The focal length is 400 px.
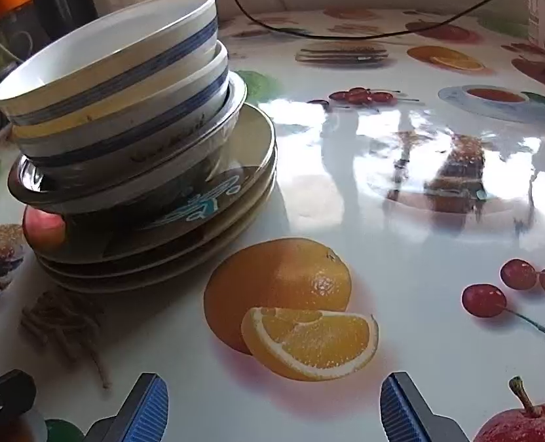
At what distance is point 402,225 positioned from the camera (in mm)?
194

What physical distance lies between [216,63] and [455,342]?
152 mm

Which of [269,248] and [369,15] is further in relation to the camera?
[369,15]

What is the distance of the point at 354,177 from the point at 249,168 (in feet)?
0.227

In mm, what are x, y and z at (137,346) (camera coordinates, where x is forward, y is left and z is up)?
(164, 60, -54)

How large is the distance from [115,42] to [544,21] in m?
0.458

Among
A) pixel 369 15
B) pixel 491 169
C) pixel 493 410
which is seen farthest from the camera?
pixel 369 15

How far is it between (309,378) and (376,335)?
0.032 m

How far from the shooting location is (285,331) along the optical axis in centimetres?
16.0

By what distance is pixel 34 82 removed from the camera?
17.7 centimetres

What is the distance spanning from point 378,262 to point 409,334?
4.0 cm

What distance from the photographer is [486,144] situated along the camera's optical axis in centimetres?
23.9

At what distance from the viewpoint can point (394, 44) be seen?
40.1 cm

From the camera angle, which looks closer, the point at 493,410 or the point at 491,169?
the point at 493,410

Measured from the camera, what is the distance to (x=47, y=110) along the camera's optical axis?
0.133 metres

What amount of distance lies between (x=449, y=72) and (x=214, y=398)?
0.340 m

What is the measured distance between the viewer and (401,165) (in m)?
0.230

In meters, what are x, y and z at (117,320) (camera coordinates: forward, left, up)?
(0.177, 0.074, -0.046)

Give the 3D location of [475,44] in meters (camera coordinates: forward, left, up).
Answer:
(0.397, -0.234, 0.214)

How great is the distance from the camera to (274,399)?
138mm

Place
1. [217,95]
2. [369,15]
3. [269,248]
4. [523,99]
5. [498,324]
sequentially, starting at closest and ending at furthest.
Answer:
[498,324] → [217,95] → [269,248] → [523,99] → [369,15]

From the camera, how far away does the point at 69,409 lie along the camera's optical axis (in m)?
0.144
